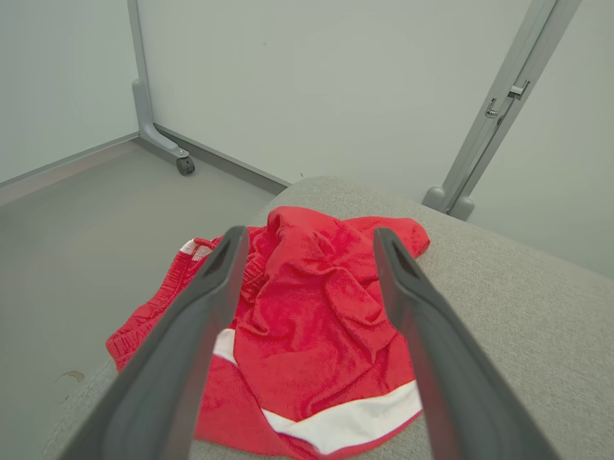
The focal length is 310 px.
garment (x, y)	x=312, y=332
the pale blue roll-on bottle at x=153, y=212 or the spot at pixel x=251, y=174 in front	Can't see any pale blue roll-on bottle.
